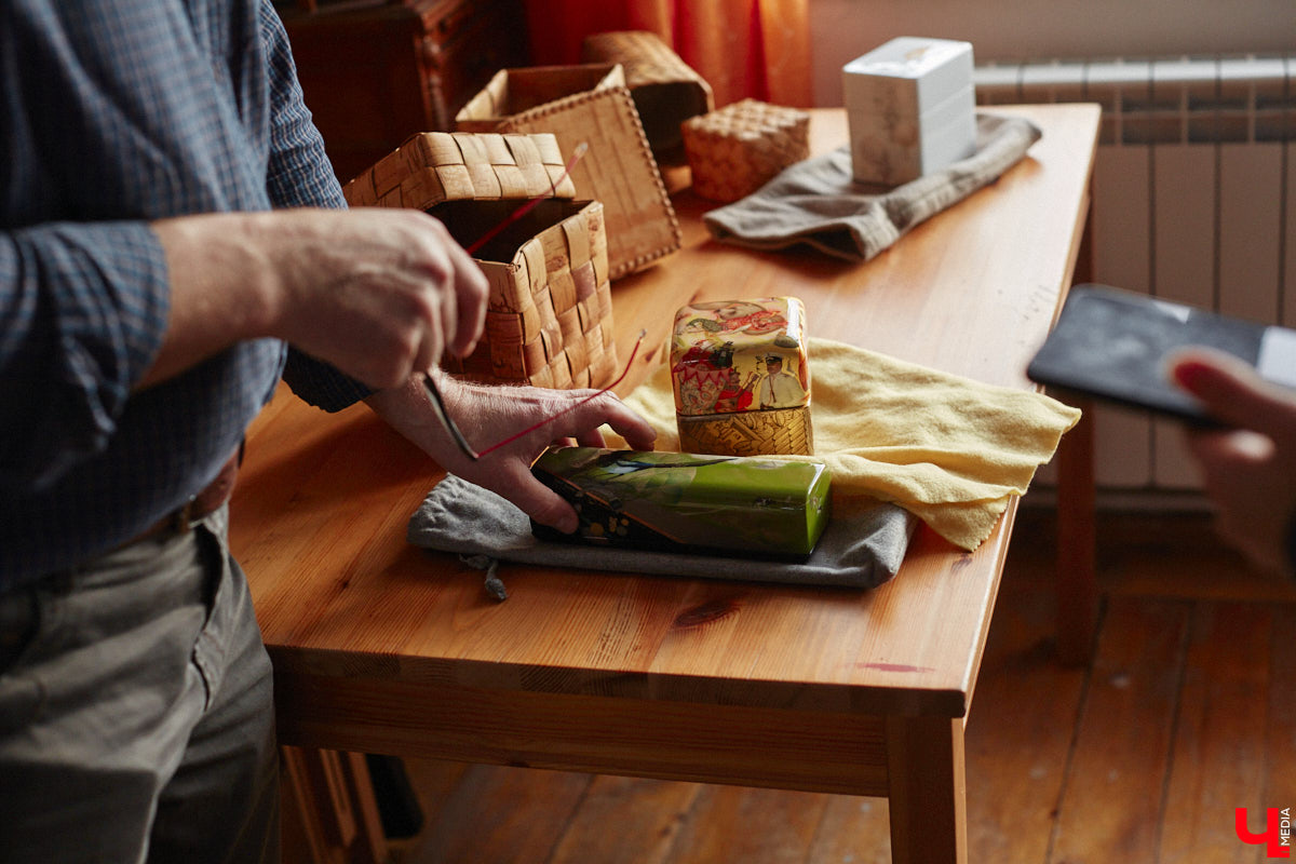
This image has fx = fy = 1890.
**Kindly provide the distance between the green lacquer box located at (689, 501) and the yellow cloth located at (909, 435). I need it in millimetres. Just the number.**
188

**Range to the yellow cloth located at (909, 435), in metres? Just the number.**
1.304

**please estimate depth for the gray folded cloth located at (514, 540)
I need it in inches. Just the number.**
49.5

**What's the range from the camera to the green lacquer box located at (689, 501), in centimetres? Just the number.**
120.6

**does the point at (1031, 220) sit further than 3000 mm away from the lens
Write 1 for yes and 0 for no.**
0

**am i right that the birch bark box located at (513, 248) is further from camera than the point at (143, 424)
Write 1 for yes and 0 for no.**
1

